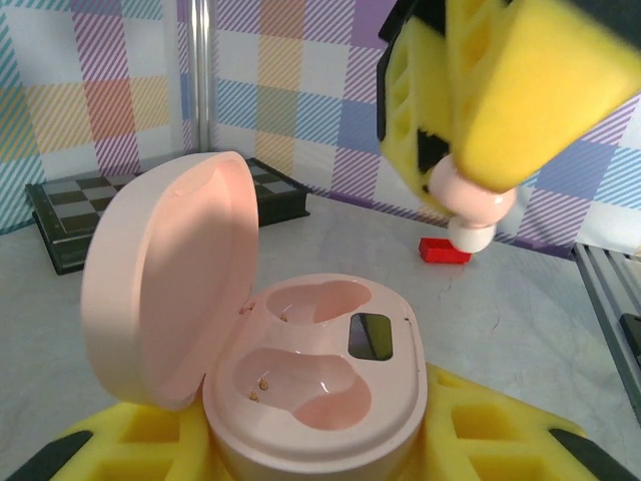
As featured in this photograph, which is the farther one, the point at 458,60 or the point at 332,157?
the point at 332,157

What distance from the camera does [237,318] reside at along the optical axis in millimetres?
85

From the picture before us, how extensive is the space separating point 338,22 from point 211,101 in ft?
0.983

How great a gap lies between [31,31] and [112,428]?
1.994 ft

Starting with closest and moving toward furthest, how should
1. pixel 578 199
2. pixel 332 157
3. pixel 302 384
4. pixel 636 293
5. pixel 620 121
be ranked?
1. pixel 302 384
2. pixel 636 293
3. pixel 620 121
4. pixel 578 199
5. pixel 332 157

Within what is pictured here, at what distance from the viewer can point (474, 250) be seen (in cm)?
10.5

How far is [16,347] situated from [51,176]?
0.311 m

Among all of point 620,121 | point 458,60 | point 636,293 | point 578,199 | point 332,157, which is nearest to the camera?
point 458,60

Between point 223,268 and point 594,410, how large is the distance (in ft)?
1.275

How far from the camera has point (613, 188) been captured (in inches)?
23.91

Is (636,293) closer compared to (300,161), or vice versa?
(636,293)

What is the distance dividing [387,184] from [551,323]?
0.382 metres

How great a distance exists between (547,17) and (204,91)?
0.801m

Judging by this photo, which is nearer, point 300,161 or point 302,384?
point 302,384

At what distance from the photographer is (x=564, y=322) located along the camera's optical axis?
45.3 cm

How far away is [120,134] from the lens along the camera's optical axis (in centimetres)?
65.3

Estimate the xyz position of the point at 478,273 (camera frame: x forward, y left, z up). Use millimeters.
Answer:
(532, -222, -42)

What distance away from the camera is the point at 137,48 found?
2.109 feet

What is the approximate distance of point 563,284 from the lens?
529 mm

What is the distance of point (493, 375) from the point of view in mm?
365

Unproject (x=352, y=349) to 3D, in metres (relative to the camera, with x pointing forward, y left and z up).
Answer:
(0.074, -0.007, -0.020)

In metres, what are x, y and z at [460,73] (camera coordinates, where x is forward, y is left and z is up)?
(0.092, -0.034, 0.040)

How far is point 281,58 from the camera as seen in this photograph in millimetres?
724
